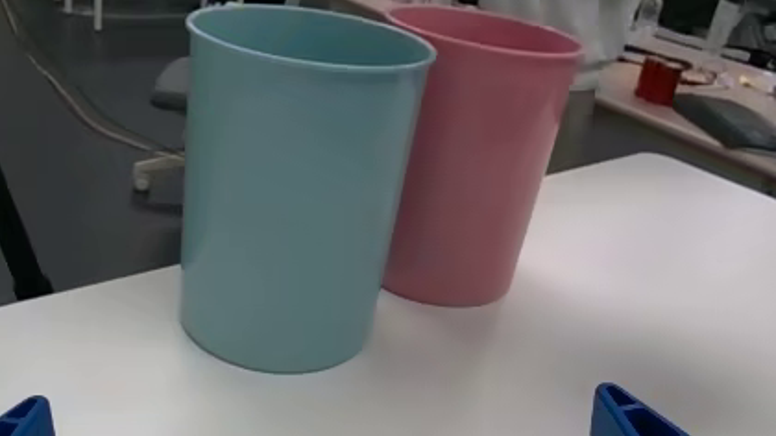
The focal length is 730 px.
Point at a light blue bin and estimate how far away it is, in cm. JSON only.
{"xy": [296, 156], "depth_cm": 38.6}
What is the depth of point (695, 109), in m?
1.495
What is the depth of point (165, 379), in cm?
43.3
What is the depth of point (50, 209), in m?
2.262
